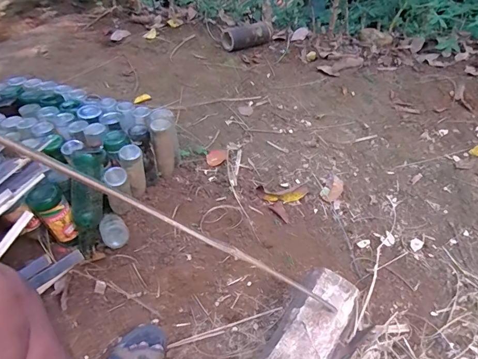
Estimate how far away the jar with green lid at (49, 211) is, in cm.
89.2
